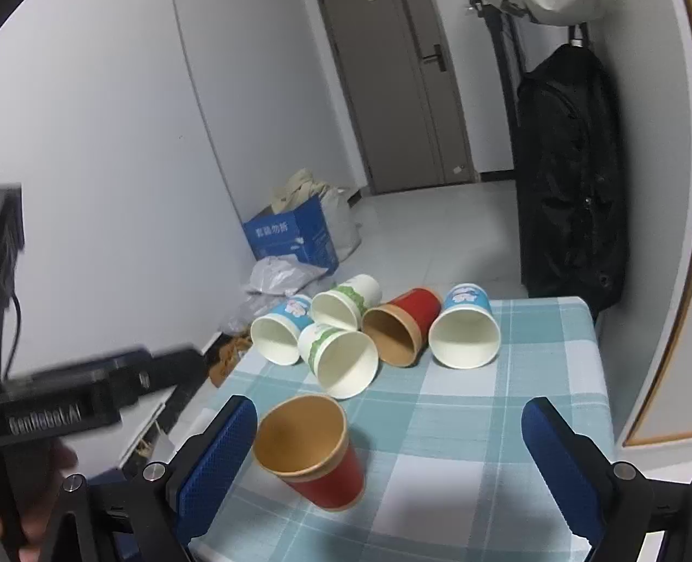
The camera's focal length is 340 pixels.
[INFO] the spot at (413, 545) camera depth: 17.6 centimetres.
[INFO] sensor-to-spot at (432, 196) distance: 222.2 centimetres.
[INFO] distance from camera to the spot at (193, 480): 6.8 centimetres.
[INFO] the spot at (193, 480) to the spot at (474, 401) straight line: 26.4 centimetres.
